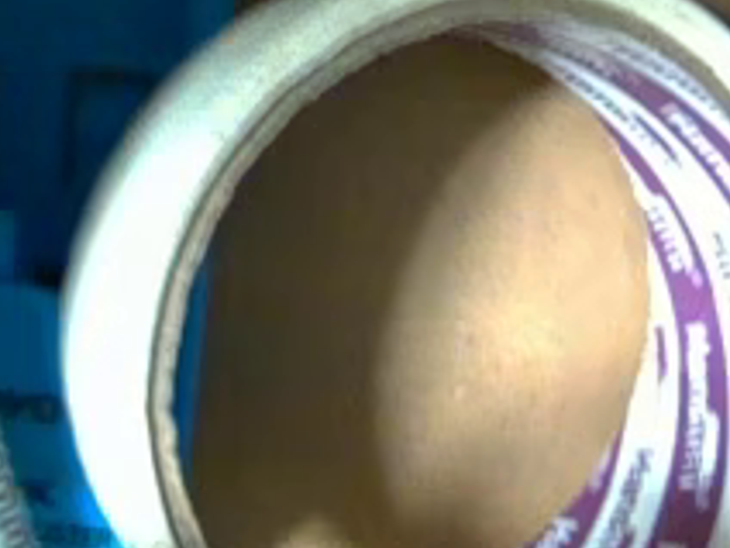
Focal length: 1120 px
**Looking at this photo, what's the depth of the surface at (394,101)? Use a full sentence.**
The z-distance from the camera to the surface at (394,101) is 15.8 centimeters.

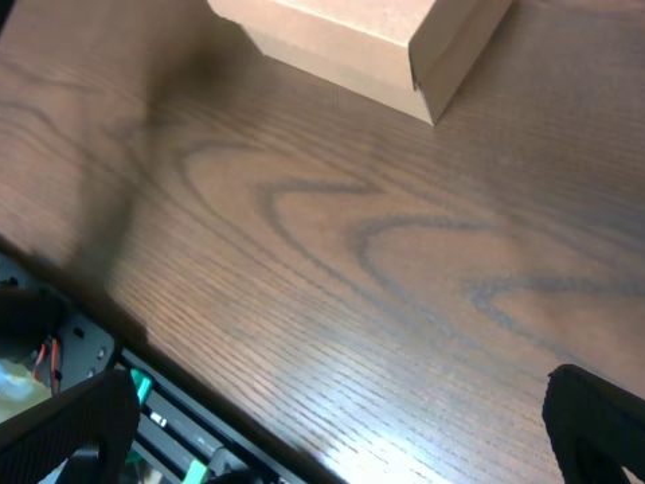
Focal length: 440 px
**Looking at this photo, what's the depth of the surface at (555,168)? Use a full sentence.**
The z-distance from the camera to the surface at (555,168) is 29.4 centimeters.

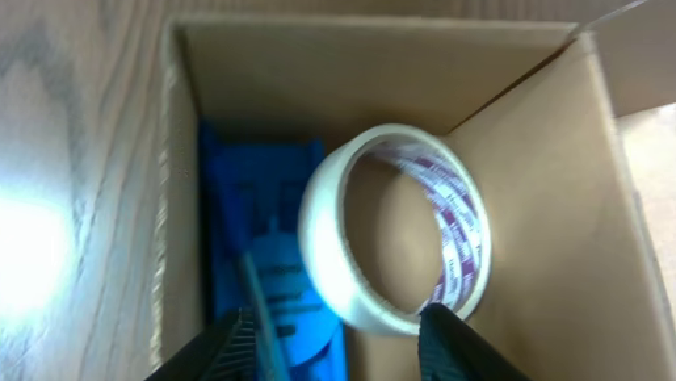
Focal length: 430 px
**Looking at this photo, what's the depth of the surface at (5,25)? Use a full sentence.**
The z-distance from the camera to the surface at (5,25) is 20.1 centimeters.

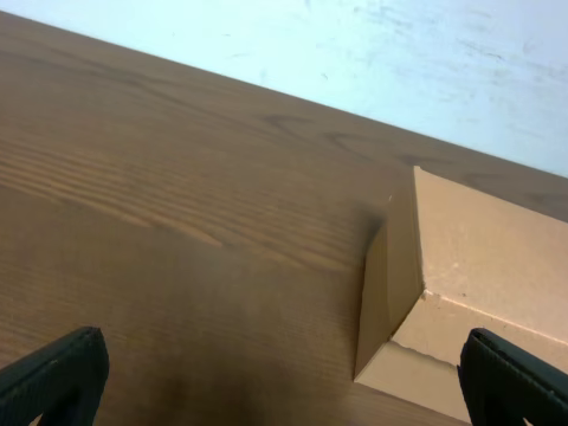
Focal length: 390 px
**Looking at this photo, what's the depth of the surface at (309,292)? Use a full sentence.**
The z-distance from the camera to the surface at (309,292) is 31.3 centimeters.

